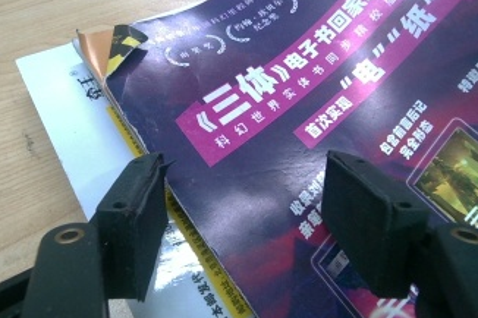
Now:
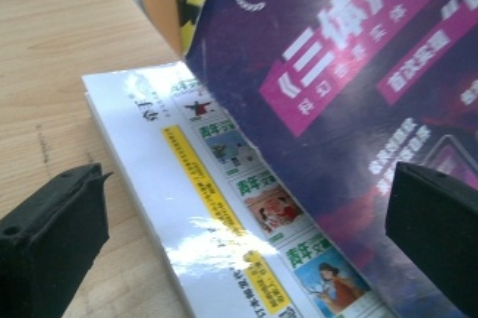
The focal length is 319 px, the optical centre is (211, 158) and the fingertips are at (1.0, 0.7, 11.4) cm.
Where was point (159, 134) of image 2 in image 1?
[104, 112]
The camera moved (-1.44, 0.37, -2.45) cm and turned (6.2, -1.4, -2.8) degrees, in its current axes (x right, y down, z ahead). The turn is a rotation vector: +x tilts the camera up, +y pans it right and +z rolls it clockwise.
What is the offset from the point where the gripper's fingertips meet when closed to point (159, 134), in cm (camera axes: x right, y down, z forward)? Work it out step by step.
In image 1: (104, 112)
Lens distortion: small
With the camera's turn undone = (104, 112) rotated by (-6.2, 1.4, 2.8) degrees = (115, 142)
Shift in x = 115 - 159 = -44 px
Pixels from centre = 115 - 211 = -96 px
Depth = (focal length · move right - pixels from centre · move ahead) / shift = (319 · (-1.44) - (-96) · (-2.45)) / (-44) = (-459.36 - 235.2) / (-44) = -694.56 / (-44) = 15.8 cm
Right of the camera = (x - centre x) · depth / focal length = (159 - 211) · 15.8 / 319 = -2.6 cm
Down from the camera = (y - centre y) · depth / focal length = (134 - 158) · 15.8 / 319 = -1.2 cm
Offset = (right, down, depth) - fingertips = (-2.6, -1.2, 15.8) - (1.0, 0.7, 11.4) = (-3.6, -1.9, 4.4) cm
Between the fingers? no
